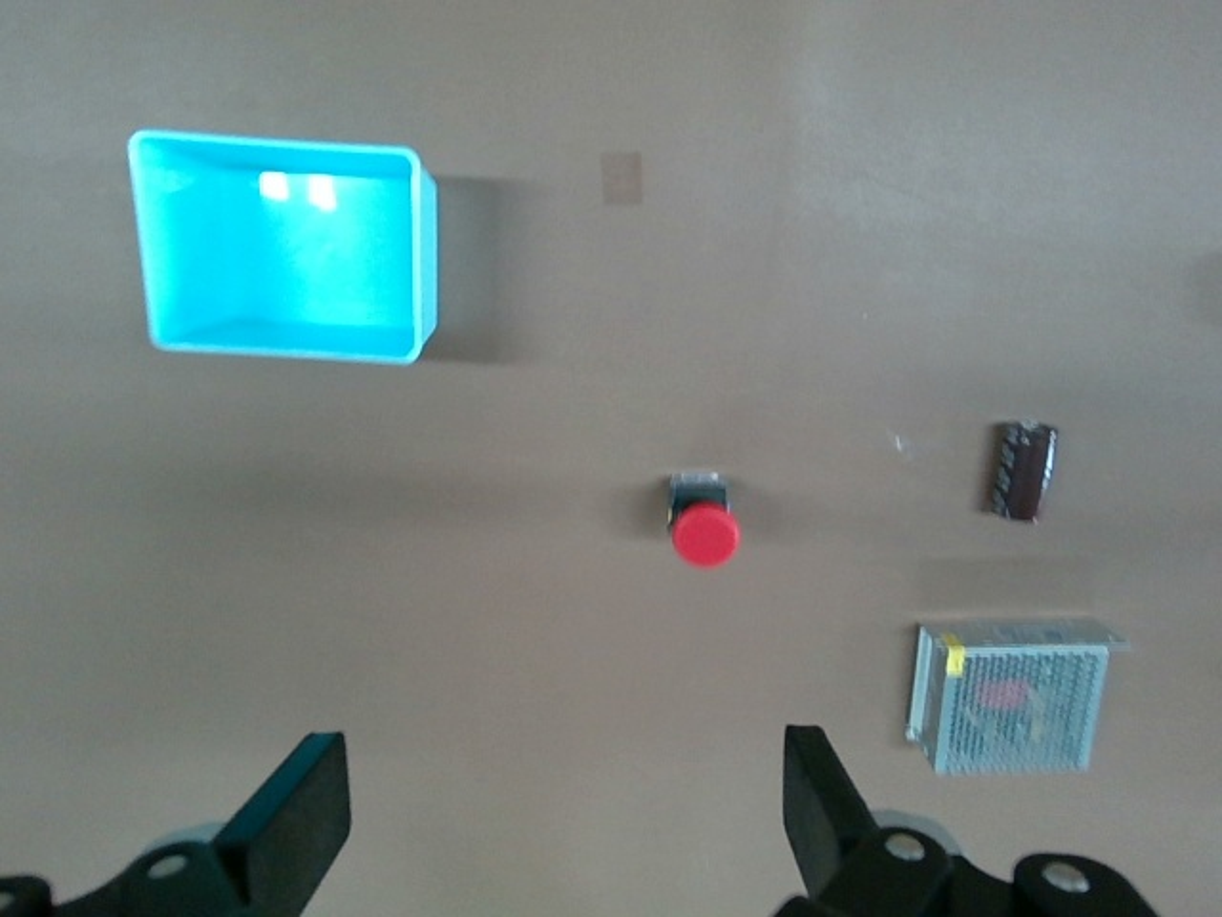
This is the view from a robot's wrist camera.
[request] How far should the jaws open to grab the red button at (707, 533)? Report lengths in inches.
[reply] Just about 1.5 inches.
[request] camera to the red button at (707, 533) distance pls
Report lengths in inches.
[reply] It's about 16.8 inches away.
